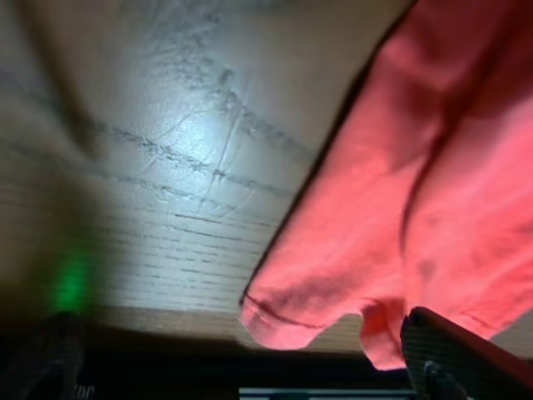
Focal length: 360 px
<question>How far from the camera would you say the red cloth at <446, 227> is, in inches? Return JSON.</question>
<answer>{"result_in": 6}</answer>
<question>Estimate the left/right move needed to align the gripper with the red cloth at <446, 227>. Report lengths in inches. Return JSON. Count left as positive.</question>
<answer>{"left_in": -3}</answer>
